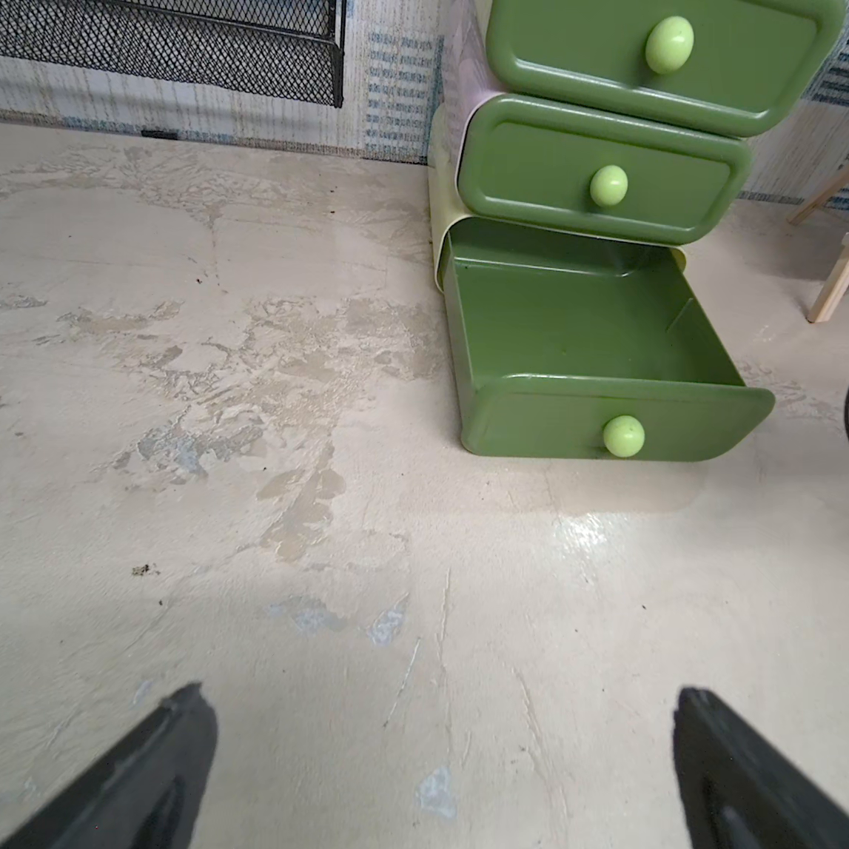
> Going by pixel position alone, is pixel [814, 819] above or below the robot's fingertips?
below
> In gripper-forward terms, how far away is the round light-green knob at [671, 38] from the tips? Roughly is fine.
~25 cm
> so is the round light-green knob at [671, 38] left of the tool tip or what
nope
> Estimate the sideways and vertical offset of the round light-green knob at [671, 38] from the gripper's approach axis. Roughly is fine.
right 12 cm, up 14 cm
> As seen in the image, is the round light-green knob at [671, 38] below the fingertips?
nope
